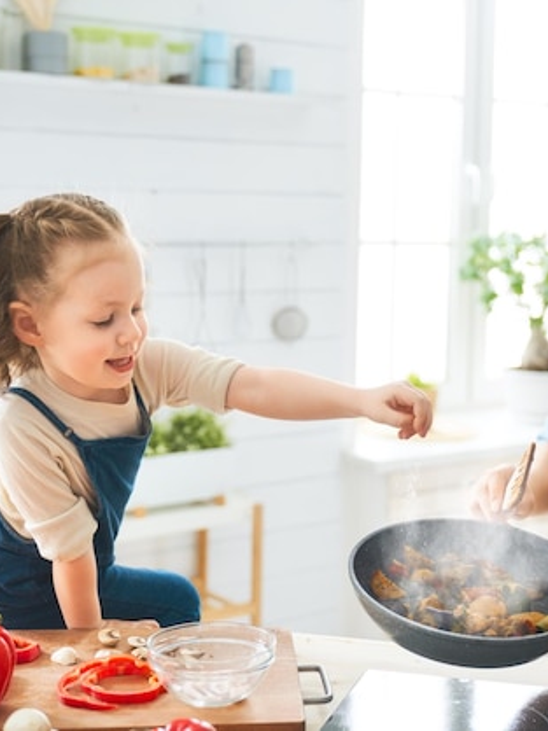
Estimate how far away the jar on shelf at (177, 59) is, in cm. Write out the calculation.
Endpoints: (178, 41), (178, 84)
Actual size ≈ 12.4 cm
Apparent size = 84 - 41 = 43 px
Focal length ≈ 1150 px
Depth = focal length × actual size / apparent size = 1150 × 12.4 / 43 = 331.6 cm
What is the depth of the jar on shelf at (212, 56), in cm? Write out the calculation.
Endpoints: (214, 31), (214, 87)
Actual size ≈ 16.3 cm
Apparent size = 87 - 31 = 56 px
Depth = focal length × actual size / apparent size = 1150 × 16.3 / 56 = 334.7 cm
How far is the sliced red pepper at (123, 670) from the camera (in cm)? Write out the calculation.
Endpoints: (78, 683), (162, 683)
Actual size ≈ 10.2 cm
Apparent size = 162 - 78 = 84 px
Depth = focal length × actual size / apparent size = 1150 × 10.2 / 84 = 139.6 cm
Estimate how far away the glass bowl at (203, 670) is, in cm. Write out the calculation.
Endpoints: (146, 655), (276, 655)
Actual size ≈ 15.3 cm
Apparent size = 276 - 146 = 130 px
Depth = focal length × actual size / apparent size = 1150 × 15.3 / 130 = 135.3 cm
